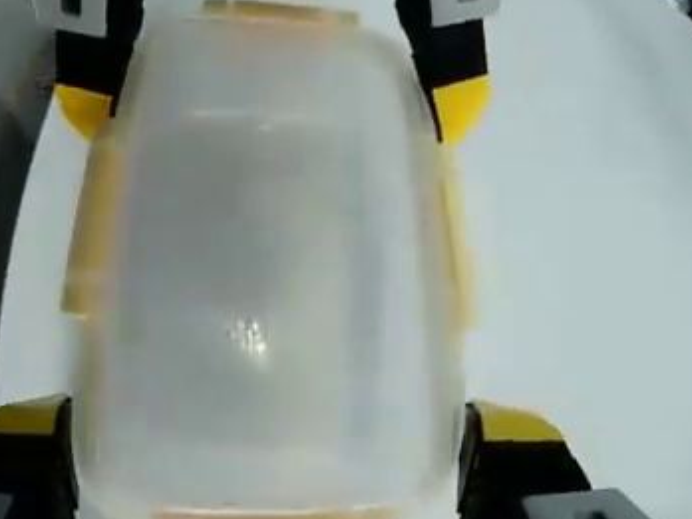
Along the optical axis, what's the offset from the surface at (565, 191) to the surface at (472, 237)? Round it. -0.03 meters
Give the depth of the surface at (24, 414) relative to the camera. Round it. 0.09 meters
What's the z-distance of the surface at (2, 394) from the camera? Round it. 0.13 meters
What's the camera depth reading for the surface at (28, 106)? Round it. 0.19 meters
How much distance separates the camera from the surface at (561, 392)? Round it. 0.21 meters
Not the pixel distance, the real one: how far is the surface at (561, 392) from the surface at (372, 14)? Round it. 0.27 meters
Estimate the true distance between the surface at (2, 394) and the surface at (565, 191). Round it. 0.34 meters
